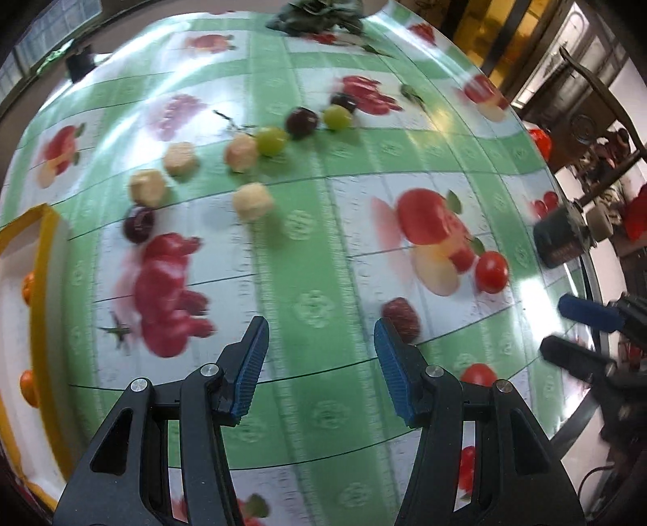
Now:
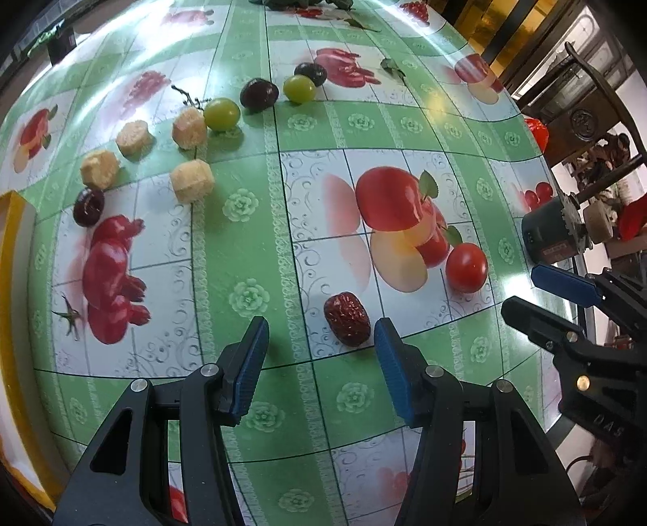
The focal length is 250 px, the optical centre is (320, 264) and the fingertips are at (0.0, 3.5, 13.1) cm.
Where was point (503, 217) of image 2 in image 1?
[517, 226]
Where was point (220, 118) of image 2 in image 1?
[270, 144]
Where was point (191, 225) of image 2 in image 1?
[253, 243]
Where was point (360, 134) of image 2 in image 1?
[393, 159]
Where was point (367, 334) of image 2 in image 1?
[418, 333]
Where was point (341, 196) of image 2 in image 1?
[384, 215]
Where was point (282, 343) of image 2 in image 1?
[345, 346]
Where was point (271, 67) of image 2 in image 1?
[303, 95]
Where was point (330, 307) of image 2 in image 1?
[388, 311]
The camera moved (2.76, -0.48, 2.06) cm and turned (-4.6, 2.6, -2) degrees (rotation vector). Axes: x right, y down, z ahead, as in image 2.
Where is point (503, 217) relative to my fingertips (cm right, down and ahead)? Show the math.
Match in image 1: (517, 226)
Lens distortion: too large to triangulate
Estimated depth ≈ 17.9 cm
Right of the camera ≈ 16.6 cm
Down from the camera ≈ -4.3 cm
Offset = (right, down, depth) - fingertips = (16.6, -4.3, 17.9) - (0.0, 3.5, 13.1) = (16.6, -7.8, 4.8) cm
Would the fingertips close on that exact spot? no
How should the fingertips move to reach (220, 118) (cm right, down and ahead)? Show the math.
Match in image 1: (270, 144)
Lens distortion: too large to triangulate
Estimated depth ≈ 14.2 cm
Right of the camera ≈ -6.9 cm
Down from the camera ≈ -10.1 cm
Offset = (right, down, depth) - fingertips = (-6.9, -10.1, 14.2) - (0.0, 3.5, 13.1) = (-6.9, -13.6, 1.1) cm
Would the fingertips close on that exact spot? no
